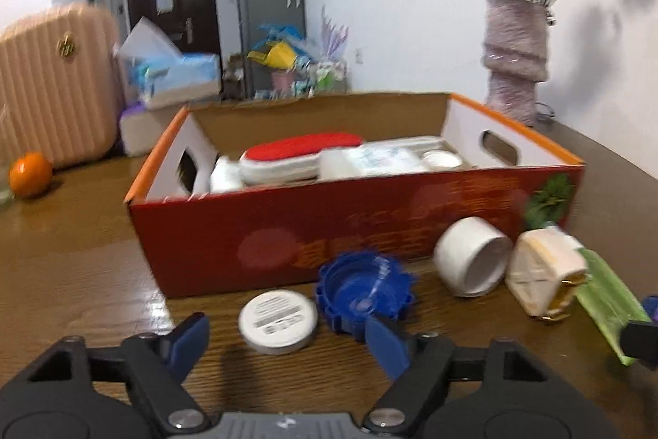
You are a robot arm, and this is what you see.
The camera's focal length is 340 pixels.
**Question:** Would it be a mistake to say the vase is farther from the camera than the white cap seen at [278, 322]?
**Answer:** no

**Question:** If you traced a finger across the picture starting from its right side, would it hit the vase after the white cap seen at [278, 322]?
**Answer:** no

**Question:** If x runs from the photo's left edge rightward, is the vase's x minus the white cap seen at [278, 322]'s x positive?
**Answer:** yes

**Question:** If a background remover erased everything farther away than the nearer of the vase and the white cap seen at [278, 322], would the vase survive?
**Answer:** no

